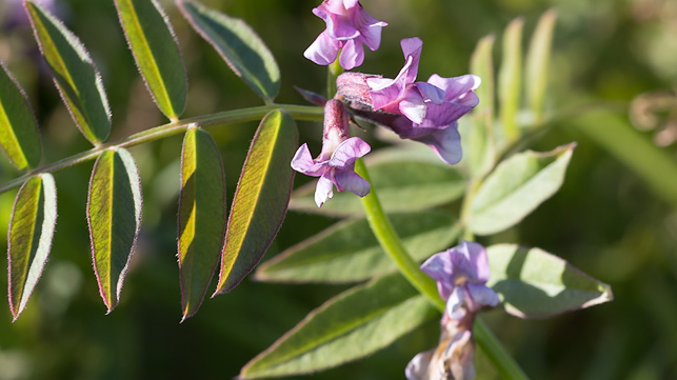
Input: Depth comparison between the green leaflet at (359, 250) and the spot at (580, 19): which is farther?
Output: spot at (580, 19)
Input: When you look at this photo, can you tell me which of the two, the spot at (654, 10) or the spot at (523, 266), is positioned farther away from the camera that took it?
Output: spot at (654, 10)
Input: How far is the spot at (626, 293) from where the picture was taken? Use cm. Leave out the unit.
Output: 27.3
